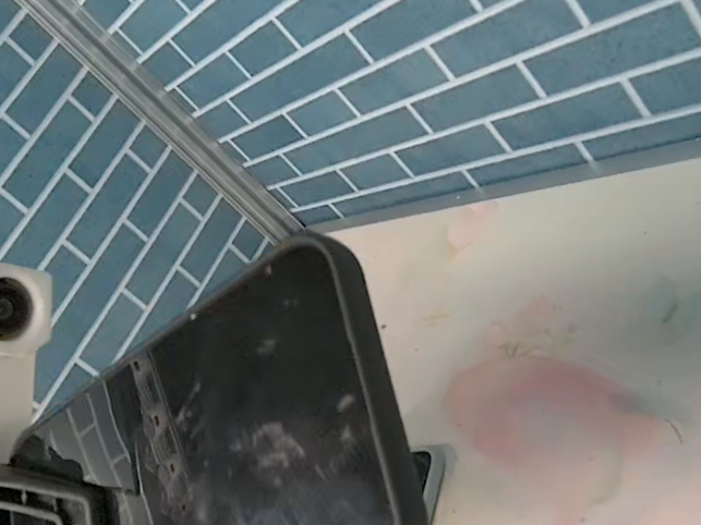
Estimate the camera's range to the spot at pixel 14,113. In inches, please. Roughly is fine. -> Close to 30 in.
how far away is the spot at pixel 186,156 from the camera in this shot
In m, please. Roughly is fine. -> 0.89 m.
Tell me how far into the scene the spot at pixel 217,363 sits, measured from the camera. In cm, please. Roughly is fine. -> It's about 18 cm away.
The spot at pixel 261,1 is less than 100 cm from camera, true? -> Yes.
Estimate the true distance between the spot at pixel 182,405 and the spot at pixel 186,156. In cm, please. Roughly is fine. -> About 73 cm, straight-line.
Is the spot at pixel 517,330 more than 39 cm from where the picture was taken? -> Yes.
